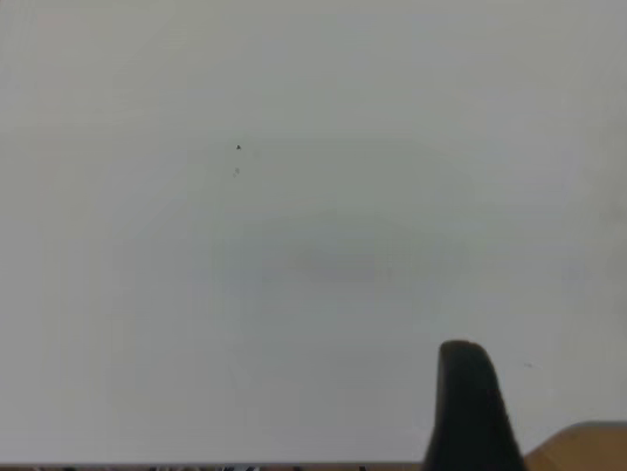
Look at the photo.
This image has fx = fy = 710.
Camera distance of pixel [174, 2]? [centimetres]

63.4

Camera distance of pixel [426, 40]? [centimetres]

59.7

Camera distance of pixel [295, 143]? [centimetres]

56.3

